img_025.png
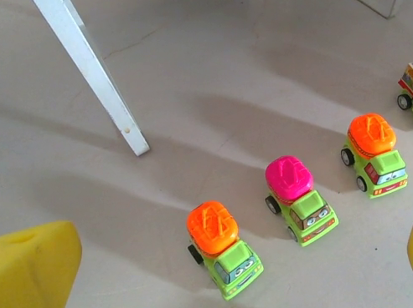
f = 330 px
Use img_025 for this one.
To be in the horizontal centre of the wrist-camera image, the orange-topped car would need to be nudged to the left.
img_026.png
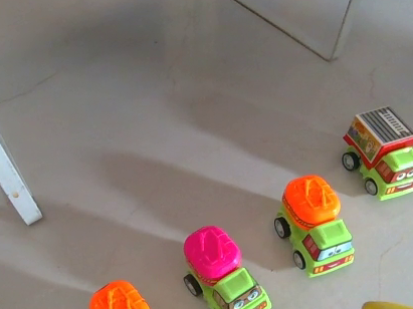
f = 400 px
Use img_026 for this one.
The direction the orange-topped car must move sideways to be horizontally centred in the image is left.
